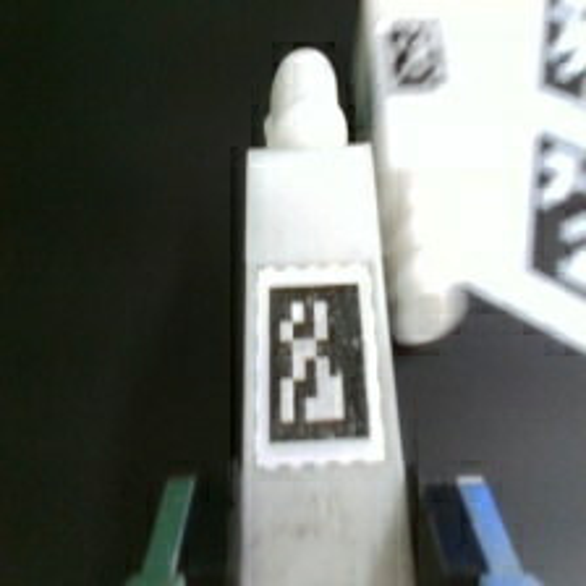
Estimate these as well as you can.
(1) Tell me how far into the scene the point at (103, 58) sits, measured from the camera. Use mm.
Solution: 200 mm
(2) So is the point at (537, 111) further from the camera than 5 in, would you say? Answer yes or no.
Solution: yes
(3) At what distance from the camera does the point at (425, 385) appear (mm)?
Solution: 151 mm
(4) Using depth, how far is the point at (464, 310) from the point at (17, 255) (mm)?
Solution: 177 mm
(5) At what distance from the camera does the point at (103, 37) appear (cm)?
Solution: 20.5 cm
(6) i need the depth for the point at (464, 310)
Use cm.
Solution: 16.1 cm
